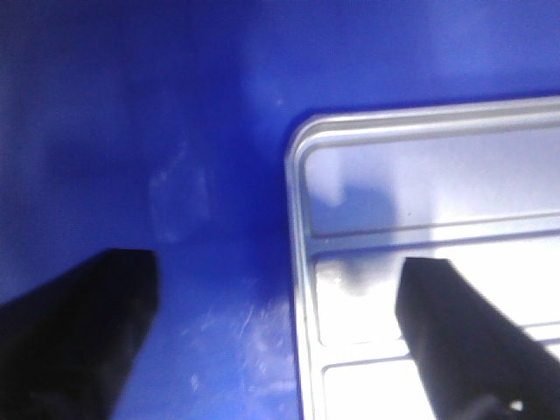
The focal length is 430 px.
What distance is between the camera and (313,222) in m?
0.154

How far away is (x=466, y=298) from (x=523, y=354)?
2.0 centimetres

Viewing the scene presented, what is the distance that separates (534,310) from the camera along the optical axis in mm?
153

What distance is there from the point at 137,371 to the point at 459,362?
124mm

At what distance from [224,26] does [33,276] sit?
12.0 centimetres

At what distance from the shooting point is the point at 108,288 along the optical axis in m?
0.097

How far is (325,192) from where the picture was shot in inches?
6.04

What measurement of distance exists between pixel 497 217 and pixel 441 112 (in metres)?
0.042

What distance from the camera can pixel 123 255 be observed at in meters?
0.107

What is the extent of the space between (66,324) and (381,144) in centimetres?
11.3

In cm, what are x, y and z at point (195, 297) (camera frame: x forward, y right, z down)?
(16.2, -2.8, 4.0)

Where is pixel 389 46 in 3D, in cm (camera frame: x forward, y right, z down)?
(15.7, 4.3, -5.2)

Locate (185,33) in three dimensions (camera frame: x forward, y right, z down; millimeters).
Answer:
(163, -32, -59)

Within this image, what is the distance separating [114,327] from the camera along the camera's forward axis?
0.300 ft

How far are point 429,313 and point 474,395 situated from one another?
0.023m

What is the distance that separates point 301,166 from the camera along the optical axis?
0.154m

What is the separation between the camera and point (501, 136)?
15.3 cm

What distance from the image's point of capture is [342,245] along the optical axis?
0.154m
